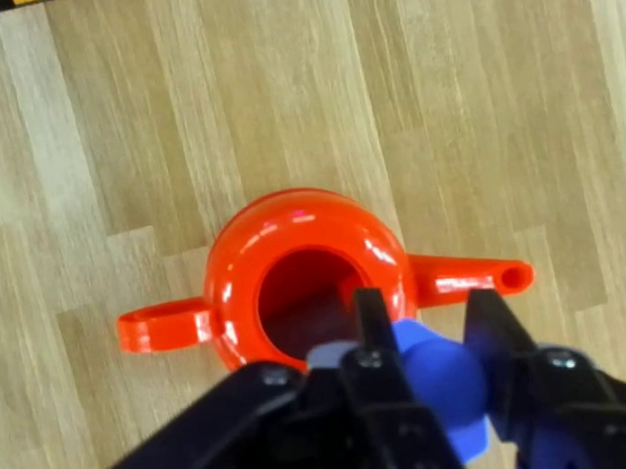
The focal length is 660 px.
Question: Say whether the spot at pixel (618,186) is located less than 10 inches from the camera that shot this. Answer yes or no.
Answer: No

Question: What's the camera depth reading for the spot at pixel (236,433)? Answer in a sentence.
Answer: The spot at pixel (236,433) lies at roughly 4.0 inches from the camera.

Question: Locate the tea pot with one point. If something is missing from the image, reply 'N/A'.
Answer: (357,228)

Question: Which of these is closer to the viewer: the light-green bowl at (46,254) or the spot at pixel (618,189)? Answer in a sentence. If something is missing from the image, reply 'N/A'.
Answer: N/A

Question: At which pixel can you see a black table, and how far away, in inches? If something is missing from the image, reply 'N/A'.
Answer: N/A

